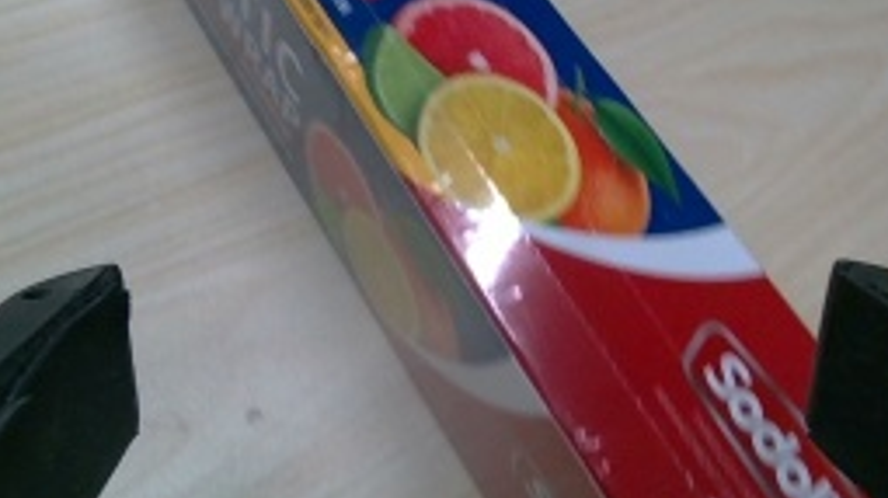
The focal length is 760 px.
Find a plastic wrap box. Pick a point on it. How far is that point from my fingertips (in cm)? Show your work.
Where the fingertips would meet: pixel (461, 297), depth ≈ 11.4 cm
Plastic wrap box: pixel (565, 283), depth ≈ 12.4 cm
Forward = object depth − fingertip depth = 12.4 − 11.4 = 1.0 cm
Right of the fingertips ≈ 1.8 cm
Down from the fingertips ≈ -0.2 cm
Total distance = √(forward² + right² + down²) = √(1.0² + 1.8² + (-0.2)²) = 2.1 cm
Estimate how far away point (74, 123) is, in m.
0.184
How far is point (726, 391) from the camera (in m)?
0.119
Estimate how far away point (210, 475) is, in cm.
15.5
